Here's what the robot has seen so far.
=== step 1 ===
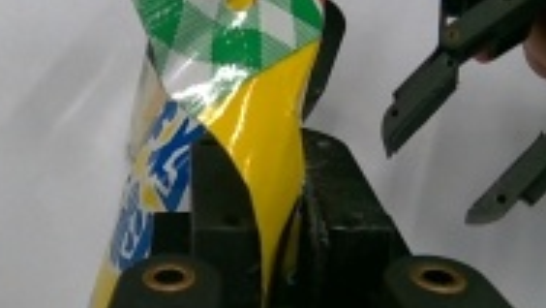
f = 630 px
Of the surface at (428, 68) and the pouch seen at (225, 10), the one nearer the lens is the pouch seen at (225, 10).
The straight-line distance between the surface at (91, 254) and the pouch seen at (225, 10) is 7 inches.
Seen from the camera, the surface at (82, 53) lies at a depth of 13 inches.
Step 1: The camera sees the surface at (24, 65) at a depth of 12 inches.
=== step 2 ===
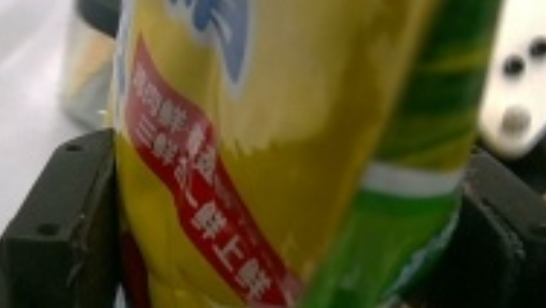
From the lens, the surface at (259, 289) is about 3 inches away.
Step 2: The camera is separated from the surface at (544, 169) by 8 inches.
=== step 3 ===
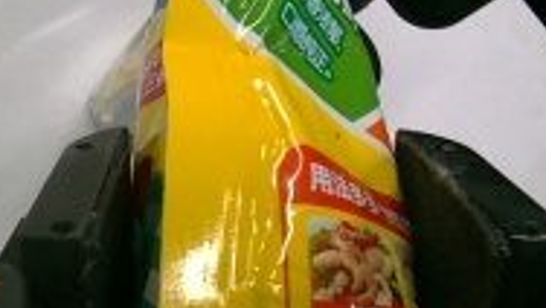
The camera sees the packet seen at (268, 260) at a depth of 3 inches.
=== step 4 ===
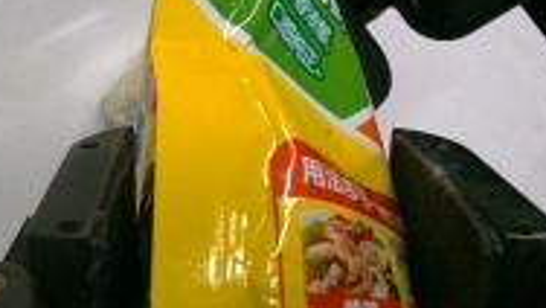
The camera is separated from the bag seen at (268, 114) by 4 inches.
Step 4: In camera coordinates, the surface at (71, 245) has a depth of 3 inches.
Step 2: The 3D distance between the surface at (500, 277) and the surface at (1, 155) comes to 10 inches.
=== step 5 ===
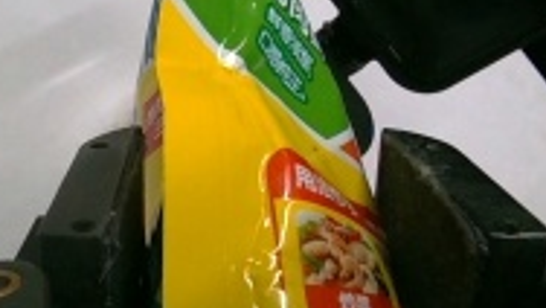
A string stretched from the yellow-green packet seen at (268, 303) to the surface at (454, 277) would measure 1 inch.
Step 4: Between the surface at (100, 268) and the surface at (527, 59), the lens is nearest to the surface at (100, 268).
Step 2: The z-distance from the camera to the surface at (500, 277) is 3 inches.
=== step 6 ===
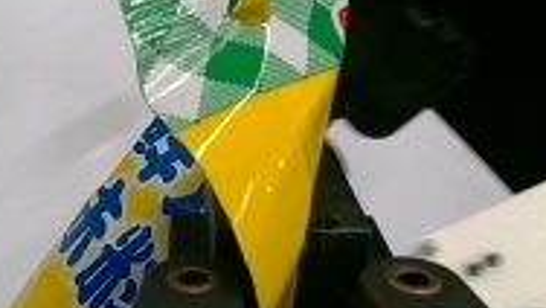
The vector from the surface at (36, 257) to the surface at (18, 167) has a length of 2 inches.
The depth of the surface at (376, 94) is 13 inches.
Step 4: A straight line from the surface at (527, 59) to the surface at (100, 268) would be 17 inches long.
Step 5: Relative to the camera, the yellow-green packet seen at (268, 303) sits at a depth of 3 inches.
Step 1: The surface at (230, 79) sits 4 inches from the camera.
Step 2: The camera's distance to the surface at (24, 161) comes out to 11 inches.
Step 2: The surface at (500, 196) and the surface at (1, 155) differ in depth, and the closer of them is the surface at (500, 196).
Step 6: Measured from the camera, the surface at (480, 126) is 34 inches away.
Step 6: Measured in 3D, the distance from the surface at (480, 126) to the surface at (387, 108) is 23 inches.
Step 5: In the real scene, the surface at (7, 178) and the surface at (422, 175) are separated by 8 inches, point to point.
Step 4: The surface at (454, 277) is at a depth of 3 inches.
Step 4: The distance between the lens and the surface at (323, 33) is 4 inches.
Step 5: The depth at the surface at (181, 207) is 3 inches.
